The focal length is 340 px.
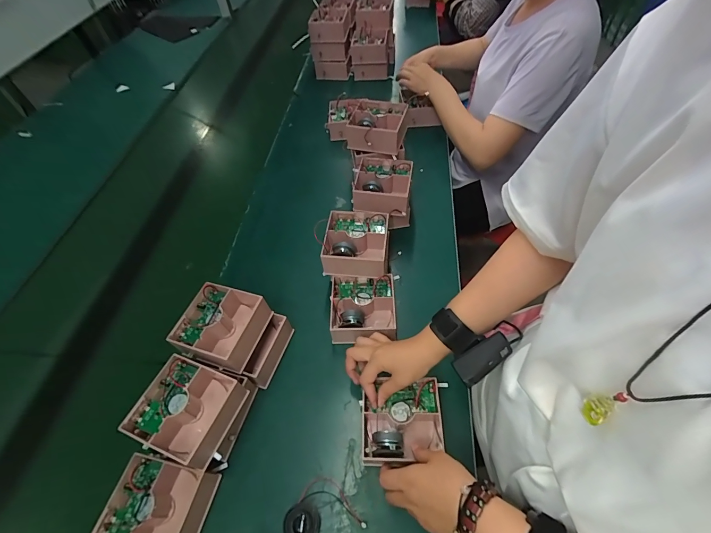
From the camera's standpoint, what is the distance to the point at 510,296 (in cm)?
39.5

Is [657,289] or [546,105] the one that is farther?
[546,105]

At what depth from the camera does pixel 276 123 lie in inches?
42.34

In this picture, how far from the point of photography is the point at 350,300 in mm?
540

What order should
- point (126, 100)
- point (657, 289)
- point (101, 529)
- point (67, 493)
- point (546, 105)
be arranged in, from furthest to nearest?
1. point (126, 100)
2. point (546, 105)
3. point (67, 493)
4. point (101, 529)
5. point (657, 289)

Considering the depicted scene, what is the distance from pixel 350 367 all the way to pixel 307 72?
98.3 cm

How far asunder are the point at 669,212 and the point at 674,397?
0.10 m

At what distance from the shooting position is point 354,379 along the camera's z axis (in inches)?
18.09

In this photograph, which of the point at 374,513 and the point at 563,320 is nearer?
the point at 563,320

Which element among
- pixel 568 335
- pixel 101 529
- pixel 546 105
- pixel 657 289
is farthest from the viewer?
pixel 546 105

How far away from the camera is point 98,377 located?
0.56 meters

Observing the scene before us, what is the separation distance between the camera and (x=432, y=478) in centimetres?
34.4

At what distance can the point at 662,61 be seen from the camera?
0.20m

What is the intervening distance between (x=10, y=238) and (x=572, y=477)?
5.126 feet

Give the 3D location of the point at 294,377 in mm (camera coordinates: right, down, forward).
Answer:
(-93, 169, 515)

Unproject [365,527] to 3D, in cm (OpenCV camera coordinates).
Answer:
(1.2, 30.9, 40.1)

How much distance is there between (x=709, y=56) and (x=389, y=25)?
949 millimetres

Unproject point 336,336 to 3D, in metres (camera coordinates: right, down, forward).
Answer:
(-0.029, 0.107, 0.520)

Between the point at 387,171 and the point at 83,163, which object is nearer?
the point at 387,171

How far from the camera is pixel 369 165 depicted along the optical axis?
25.92 inches

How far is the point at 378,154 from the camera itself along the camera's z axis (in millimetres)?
650

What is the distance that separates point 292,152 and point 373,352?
59.2 cm

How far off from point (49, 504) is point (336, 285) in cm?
51.4
